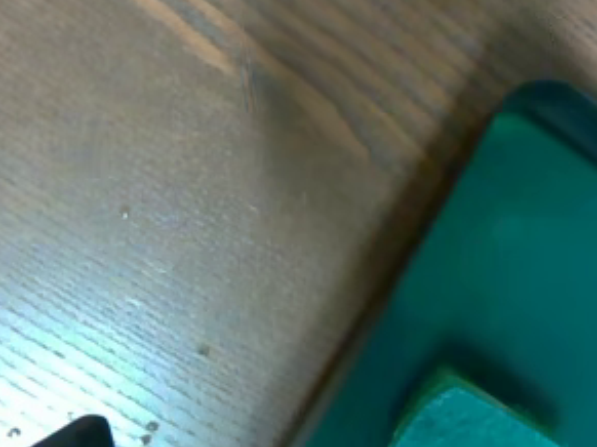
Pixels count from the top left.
Along the camera's viewing axis, point (x=3, y=302) is 26.8 centimeters out.
From the viewpoint of this photo, point (x=421, y=87) is 29.2 centimeters away.
Seen from the camera, point (x=23, y=339) lies at a depth of 26.9 centimeters.
The distance separating point (x=19, y=183) and point (x=421, y=87) is roughly 16.9 centimeters.
